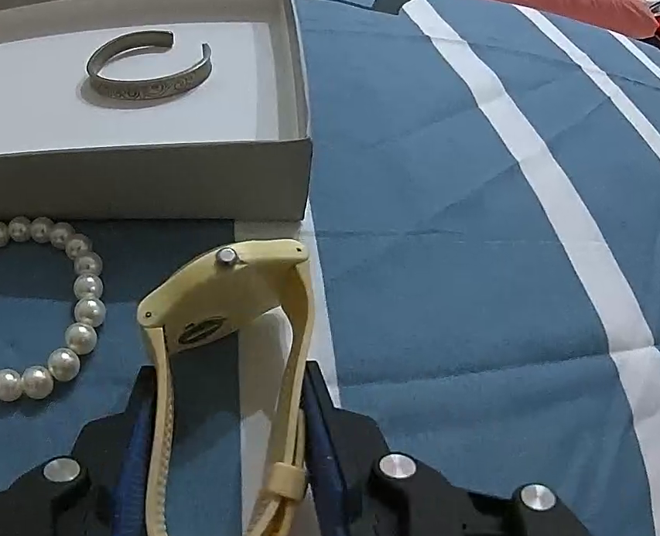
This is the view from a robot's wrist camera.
far object the spot at (587, 424) vs the spot at (138, 24) - The spot at (138, 24).
far object the spot at (171, 210) vs the spot at (237, 100) - The spot at (237, 100).
far object the spot at (230, 346) vs the spot at (352, 34) - The spot at (352, 34).
the spot at (138, 24) to the spot at (376, 287) straight line - 23.9 cm.
the spot at (376, 287) z-depth - 15.5 cm.
